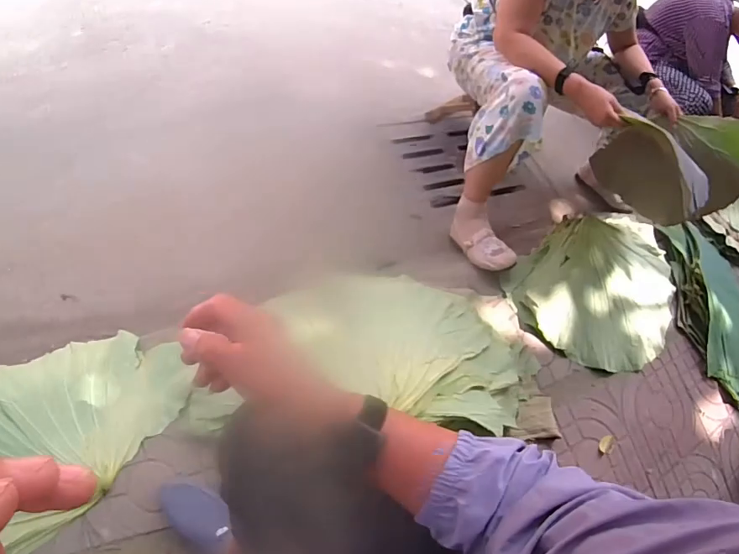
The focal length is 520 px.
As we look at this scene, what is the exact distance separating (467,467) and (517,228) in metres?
1.10

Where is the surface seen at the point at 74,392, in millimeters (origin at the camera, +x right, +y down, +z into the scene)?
(-549, 214, 838)

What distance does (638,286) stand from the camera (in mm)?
1298

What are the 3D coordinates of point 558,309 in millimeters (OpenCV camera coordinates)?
(454, 72, 1175)

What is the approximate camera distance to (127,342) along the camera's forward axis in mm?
925

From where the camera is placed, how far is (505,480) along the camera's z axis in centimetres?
37.5

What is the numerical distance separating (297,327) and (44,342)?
54.7 centimetres

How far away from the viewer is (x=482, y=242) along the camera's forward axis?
121.7 centimetres

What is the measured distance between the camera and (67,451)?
770mm

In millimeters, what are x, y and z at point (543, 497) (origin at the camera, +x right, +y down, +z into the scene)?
(139, 165, 357)

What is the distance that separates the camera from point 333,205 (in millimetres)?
1319

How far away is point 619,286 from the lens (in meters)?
1.26

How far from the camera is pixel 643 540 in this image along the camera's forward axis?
0.810 feet

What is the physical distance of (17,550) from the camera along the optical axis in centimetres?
62.9
